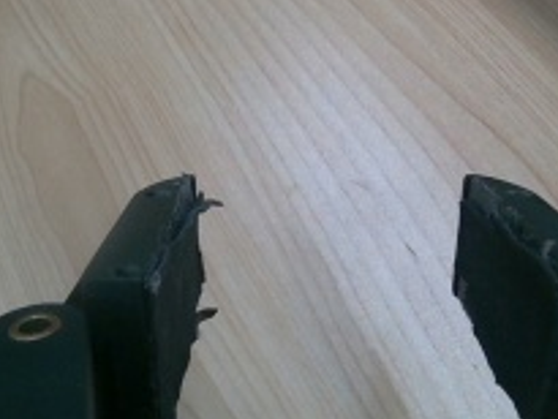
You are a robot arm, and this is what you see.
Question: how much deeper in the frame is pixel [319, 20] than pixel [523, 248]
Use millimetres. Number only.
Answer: 133

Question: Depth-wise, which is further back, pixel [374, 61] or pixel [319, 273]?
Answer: pixel [374, 61]

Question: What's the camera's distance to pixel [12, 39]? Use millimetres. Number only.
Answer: 225

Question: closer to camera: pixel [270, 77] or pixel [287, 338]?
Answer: pixel [287, 338]

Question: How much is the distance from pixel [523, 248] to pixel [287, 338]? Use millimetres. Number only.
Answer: 98

